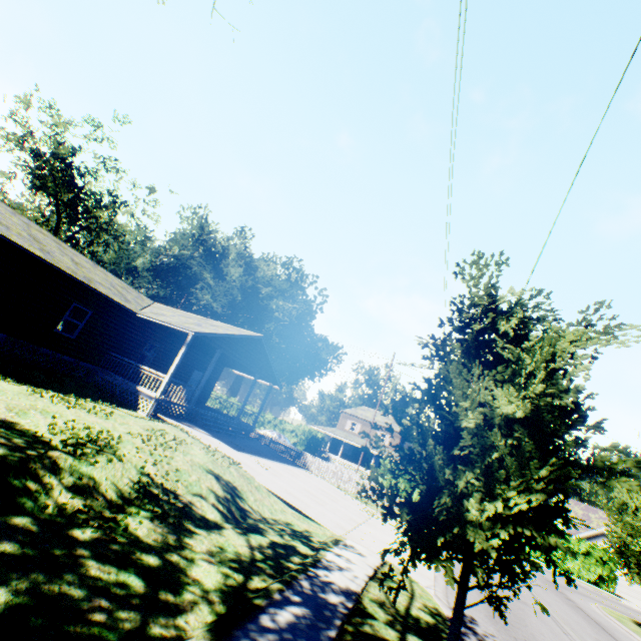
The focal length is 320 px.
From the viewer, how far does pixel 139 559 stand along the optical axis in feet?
16.6

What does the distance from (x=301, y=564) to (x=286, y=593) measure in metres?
1.69

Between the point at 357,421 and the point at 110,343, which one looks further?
the point at 357,421

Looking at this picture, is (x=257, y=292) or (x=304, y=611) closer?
(x=304, y=611)

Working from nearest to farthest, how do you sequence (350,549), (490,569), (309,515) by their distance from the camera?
(490,569) < (350,549) < (309,515)

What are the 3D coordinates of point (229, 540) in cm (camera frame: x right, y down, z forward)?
(-202, 491, 716)

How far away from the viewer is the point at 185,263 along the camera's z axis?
65.6 meters

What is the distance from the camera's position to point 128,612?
399 centimetres

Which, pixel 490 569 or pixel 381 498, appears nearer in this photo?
pixel 490 569

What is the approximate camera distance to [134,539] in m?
5.49

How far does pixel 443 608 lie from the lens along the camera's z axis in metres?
8.17

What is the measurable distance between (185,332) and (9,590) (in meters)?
13.4

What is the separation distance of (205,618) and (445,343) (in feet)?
17.6

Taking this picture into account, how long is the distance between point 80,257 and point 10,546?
63.4 ft

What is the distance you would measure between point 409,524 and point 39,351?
1793 centimetres

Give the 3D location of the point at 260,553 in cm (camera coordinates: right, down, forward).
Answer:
(-134, 524, 721)

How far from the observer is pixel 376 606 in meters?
6.71

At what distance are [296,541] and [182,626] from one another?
539 cm

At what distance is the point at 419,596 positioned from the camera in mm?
8305

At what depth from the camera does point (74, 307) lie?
20.3 metres

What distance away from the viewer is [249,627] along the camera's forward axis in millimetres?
4473

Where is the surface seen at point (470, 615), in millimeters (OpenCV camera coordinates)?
(4077, 8031, 8727)

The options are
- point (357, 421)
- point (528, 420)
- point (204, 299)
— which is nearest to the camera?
point (528, 420)
